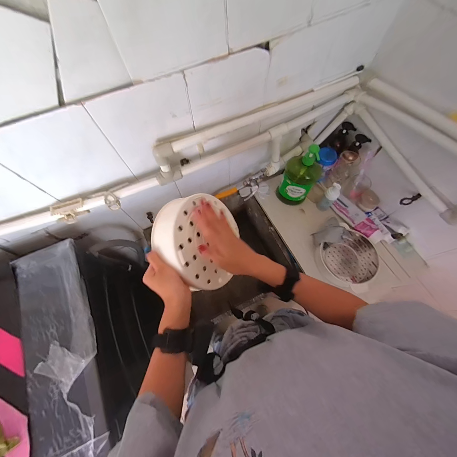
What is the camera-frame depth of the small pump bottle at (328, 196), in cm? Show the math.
Edges: (338, 183), (320, 210)
Real span across the line of sight ~ 11.7 cm
Span in the image = sqrt((338 - 320)**2 + (210 - 183)**2) = 32 px
Focal length ~ 210 px
Depth = focal length * real span / span in the image = 210 * 11.7 / 32 = 76.8 cm
